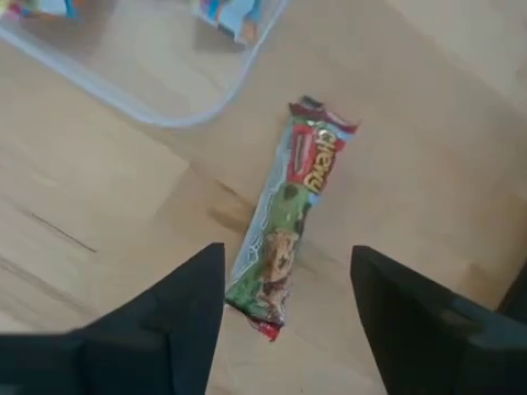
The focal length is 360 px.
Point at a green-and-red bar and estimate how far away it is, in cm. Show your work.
Pixel: (291, 224)
Edges: (248, 318), (326, 109)
Size in pixels = √((326 − 248)² + (318 − 109)²) = 223 px
Actual size ≈ 11.3 cm
Depth = focal length × actual size / size in pixels = 360 × 11.3 / 223 = 18.2 cm
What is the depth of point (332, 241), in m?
0.20
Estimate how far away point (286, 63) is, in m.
0.19
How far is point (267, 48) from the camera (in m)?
0.19
